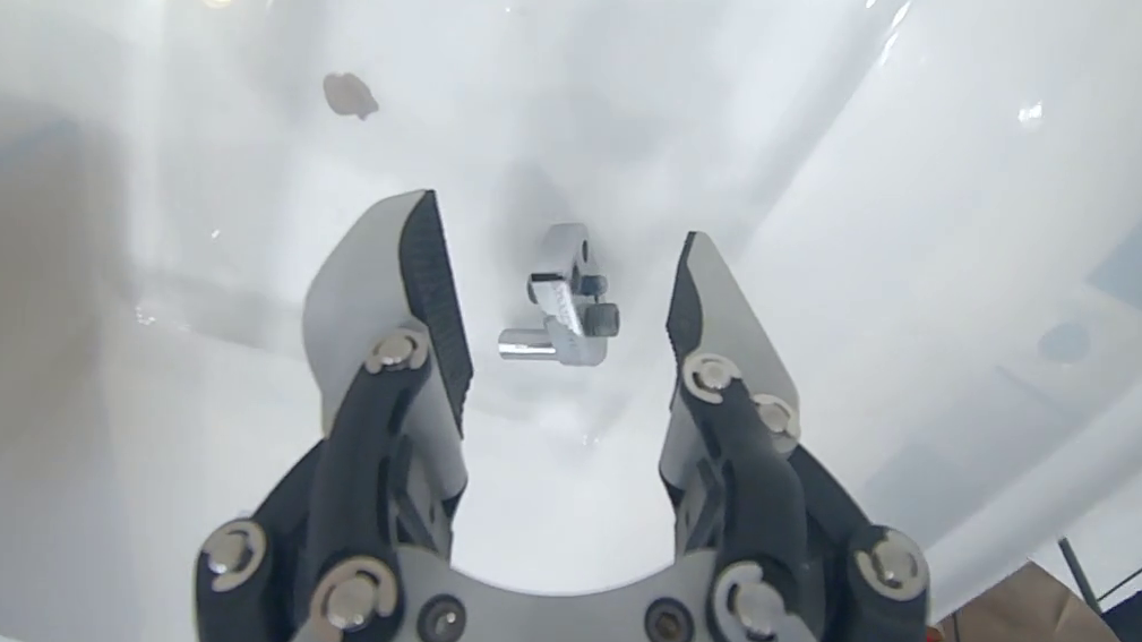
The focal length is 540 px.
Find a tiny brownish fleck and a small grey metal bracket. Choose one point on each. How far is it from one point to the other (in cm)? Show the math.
Tiny brownish fleck: pixel (349, 96), depth: about 13.5 cm
Small grey metal bracket: pixel (565, 283), depth: about 13.7 cm
Gap in the image plane: about 7.2 cm
Depth gap = 13.7 - 13.5 = 0.2 cm
Straight-line distance = sqrt(gap in the image plane^2 + depth gap^2) = sqrt(7.2^2 + 0.2^2) = 7.2 cm
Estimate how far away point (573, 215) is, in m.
0.15
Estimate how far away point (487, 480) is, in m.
0.21
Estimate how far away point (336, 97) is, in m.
0.14
